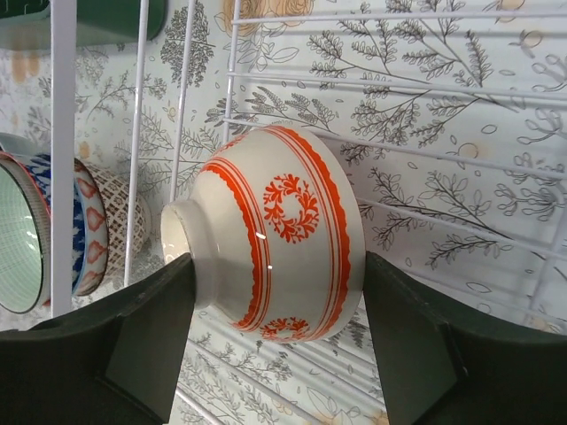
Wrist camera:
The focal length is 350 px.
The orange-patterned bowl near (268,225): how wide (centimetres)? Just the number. 7.6
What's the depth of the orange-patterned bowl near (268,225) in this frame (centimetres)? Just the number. 13.3
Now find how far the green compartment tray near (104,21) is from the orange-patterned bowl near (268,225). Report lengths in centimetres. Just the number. 21.7
